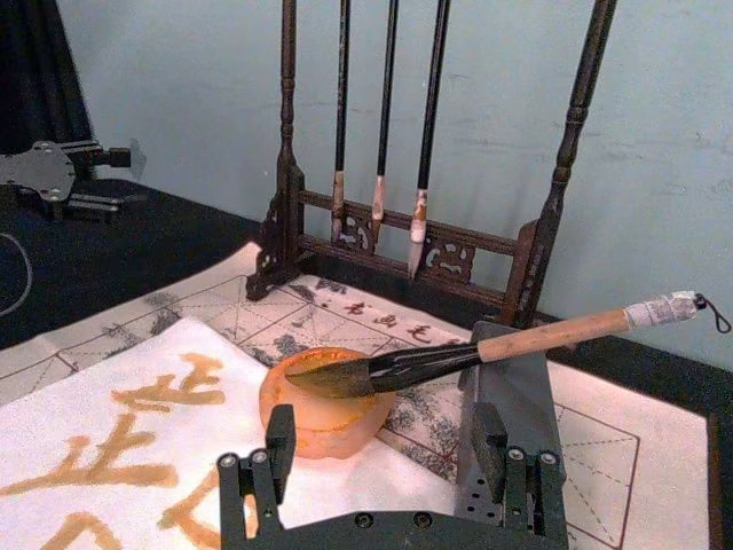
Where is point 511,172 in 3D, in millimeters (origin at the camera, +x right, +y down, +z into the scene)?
(148, -103, 450)

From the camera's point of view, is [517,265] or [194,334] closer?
[517,265]

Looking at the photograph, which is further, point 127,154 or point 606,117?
point 127,154

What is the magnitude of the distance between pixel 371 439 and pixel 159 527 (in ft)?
0.429

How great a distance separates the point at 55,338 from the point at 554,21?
51.1 centimetres

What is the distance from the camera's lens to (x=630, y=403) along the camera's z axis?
13.52 inches

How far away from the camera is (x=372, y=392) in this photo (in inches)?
11.76

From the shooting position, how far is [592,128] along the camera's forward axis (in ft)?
1.301

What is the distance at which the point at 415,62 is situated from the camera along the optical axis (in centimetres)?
46.9

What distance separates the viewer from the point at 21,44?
78.0 cm

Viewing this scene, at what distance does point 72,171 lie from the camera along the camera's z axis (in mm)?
384

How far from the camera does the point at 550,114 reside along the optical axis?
0.412 meters

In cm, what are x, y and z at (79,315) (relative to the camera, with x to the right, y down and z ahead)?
(-27.0, 3.8, 42.5)

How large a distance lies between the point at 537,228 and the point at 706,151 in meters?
0.160

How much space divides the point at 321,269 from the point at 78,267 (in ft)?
0.921

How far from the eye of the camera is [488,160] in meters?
0.459

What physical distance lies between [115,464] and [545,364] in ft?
0.898

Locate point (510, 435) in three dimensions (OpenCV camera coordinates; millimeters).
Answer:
(74, 81, 226)

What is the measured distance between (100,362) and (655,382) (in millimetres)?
455

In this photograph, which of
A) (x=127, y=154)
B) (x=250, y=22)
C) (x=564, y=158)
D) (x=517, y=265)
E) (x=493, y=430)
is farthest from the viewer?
(x=250, y=22)

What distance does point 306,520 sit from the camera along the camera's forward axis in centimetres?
24.5

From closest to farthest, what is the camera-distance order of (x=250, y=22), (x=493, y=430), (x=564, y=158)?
(x=493, y=430) < (x=564, y=158) < (x=250, y=22)

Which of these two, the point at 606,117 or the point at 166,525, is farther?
the point at 606,117
